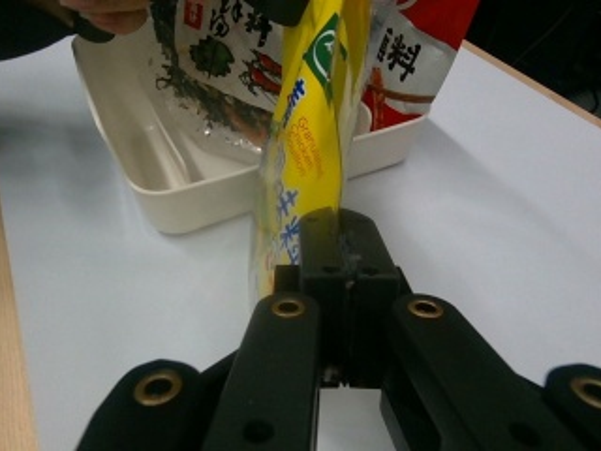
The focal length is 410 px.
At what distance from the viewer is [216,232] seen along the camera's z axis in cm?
28.5

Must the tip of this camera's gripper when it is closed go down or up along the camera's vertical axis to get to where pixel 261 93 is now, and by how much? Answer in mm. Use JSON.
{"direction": "up", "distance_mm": 95}

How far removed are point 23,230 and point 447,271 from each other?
0.957 feet

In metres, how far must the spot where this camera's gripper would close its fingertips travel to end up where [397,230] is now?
0.192

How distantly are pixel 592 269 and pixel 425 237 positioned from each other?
0.368 feet

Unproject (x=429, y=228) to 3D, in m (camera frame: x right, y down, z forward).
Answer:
(0.093, 0.002, 0.297)

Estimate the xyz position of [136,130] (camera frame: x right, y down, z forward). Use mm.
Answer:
(-134, -77, 329)

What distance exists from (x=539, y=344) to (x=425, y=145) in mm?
185

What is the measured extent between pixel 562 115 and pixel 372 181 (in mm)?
225

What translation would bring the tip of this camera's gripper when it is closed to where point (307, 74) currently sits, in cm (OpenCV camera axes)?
(-0.4, -5.5, 1.9)

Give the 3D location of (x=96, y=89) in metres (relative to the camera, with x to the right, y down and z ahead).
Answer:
(-0.140, -0.094, 0.277)

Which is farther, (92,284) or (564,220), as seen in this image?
(564,220)

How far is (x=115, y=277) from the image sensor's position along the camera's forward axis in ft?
0.846

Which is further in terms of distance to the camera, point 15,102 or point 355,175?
point 15,102

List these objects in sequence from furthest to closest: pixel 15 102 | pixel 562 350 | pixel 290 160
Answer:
pixel 15 102 > pixel 562 350 > pixel 290 160

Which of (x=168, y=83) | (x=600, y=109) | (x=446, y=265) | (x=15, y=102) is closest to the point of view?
(x=446, y=265)

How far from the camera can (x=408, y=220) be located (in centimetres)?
30.0

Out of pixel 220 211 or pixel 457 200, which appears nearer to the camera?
pixel 220 211

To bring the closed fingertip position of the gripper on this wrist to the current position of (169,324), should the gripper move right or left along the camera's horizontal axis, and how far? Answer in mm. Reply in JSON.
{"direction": "left", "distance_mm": 83}

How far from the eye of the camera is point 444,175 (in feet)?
1.097

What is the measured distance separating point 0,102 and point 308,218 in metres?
0.398

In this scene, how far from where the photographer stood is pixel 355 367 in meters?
0.081

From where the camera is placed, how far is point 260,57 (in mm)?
259

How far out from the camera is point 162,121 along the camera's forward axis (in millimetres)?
327

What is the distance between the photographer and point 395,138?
30.1 cm

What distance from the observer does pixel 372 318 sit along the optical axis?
0.079 metres

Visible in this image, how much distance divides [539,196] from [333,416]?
0.787ft
